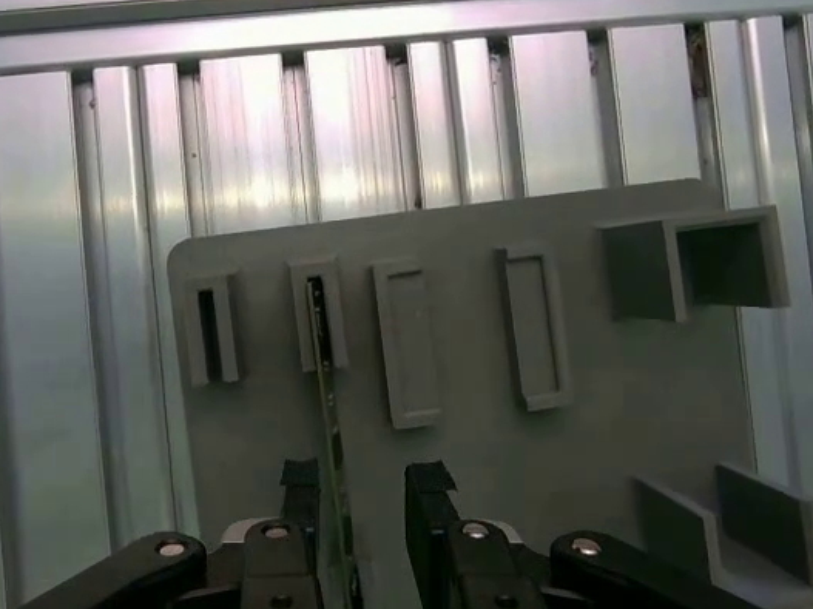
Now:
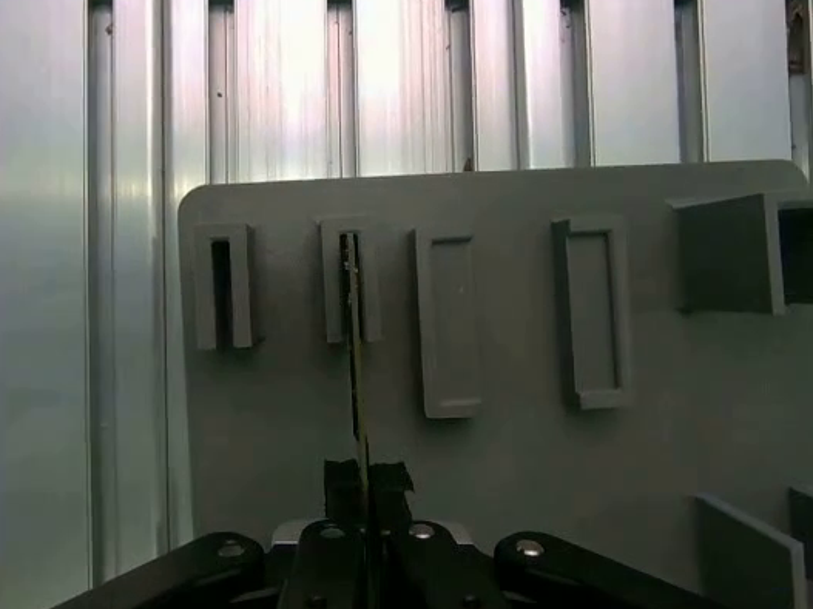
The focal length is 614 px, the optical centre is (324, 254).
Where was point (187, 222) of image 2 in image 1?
[176, 275]
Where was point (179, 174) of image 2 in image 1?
[164, 229]
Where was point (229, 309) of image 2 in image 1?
[214, 347]
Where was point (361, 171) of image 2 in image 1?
[323, 213]
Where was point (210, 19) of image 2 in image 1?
[180, 89]
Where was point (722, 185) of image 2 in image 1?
[640, 204]
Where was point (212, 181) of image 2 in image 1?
[193, 233]
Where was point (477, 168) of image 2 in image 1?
[425, 204]
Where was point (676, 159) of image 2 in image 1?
[599, 183]
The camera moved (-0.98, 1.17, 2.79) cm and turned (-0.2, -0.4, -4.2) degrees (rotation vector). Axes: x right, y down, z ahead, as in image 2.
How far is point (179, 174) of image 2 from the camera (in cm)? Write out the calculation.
Match in image 1: (164, 229)
Lens distortion: small
With the camera's turn undone = (164, 229) rotated by (0.2, 0.4, 4.2) degrees = (171, 215)
Parallax in y = 215 - 174 = 41 px
Pixels from centre = 215 - 254 = -39 px
Depth = (focal length · move down - pixels from centre · move ahead) / parallax = (614 · 1.17 - (-39) · 2.79) / 41 = (718.38 - (-108.81)) / 41 = 827.19 / 41 = 20.2 cm
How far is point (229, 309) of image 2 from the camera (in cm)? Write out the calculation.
Match in image 1: (214, 347)
Lens distortion: small
With the camera's turn undone = (214, 347) rotated by (0.2, 0.4, 4.2) degrees = (212, 337)
Parallax in y = 337 - 309 = 28 px
Pixels from centre = 337 - 254 = 83 px
Depth = (focal length · move down - pixels from centre · move ahead) / parallax = (614 · 1.17 - 83 · 2.79) / 28 = (718.38 - 231.57) / 28 = 486.81 / 28 = 17.4 cm
